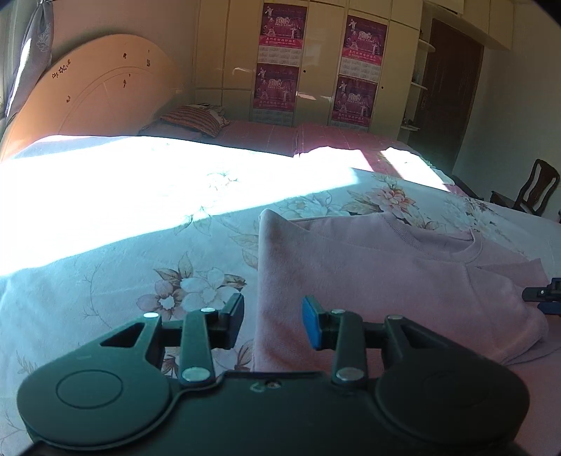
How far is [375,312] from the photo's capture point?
0.719ft

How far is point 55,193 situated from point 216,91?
224.1 cm

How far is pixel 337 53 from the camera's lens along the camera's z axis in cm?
185.5

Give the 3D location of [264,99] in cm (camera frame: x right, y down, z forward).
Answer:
(-9.7, -127.4, 217.0)

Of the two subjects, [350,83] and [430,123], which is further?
[430,123]

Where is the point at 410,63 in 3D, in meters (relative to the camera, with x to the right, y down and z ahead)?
(1.291, -1.660, 1.824)

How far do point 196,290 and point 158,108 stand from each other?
1733mm

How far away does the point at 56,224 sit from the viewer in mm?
254

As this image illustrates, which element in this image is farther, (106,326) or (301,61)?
(301,61)

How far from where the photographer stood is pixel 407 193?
0.434 metres

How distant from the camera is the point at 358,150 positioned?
55.39 inches

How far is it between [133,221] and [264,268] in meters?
0.178

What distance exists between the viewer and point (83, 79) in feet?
2.373

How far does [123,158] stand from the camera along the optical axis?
40.3 cm

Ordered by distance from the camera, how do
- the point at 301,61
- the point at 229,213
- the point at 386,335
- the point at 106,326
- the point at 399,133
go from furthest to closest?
the point at 399,133, the point at 301,61, the point at 229,213, the point at 106,326, the point at 386,335

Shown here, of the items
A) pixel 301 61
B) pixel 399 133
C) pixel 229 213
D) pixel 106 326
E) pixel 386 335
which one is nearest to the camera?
pixel 386 335

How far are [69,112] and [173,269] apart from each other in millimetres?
1007

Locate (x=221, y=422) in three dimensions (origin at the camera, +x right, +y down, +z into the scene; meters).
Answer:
(-0.011, 0.039, 0.044)

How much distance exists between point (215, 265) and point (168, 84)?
1.845m

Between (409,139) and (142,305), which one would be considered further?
(409,139)

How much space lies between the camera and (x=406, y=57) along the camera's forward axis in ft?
5.865

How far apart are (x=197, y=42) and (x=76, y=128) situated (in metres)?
1.692

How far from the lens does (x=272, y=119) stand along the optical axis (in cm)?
227.9
